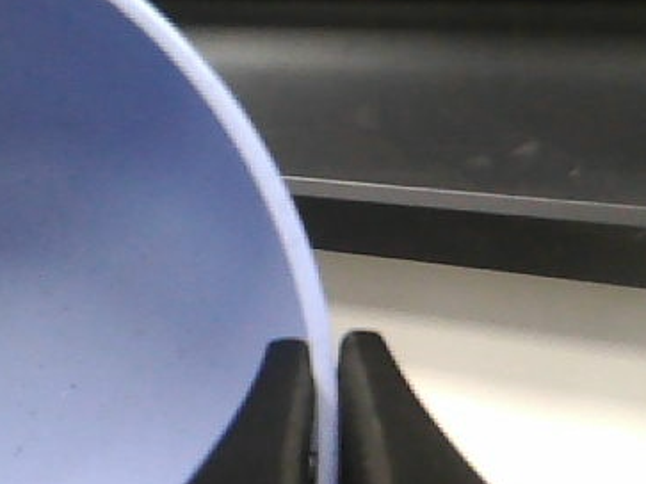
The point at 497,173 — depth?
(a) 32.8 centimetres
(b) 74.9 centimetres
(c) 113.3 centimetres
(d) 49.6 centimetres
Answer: (a)
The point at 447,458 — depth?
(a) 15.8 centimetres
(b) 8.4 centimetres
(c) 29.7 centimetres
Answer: (b)
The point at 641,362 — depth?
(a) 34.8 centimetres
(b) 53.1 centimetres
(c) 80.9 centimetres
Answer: (a)
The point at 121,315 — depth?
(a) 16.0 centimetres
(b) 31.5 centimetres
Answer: (a)
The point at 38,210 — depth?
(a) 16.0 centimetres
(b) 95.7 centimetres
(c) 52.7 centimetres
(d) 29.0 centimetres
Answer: (a)
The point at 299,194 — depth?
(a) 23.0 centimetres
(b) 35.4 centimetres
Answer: (b)
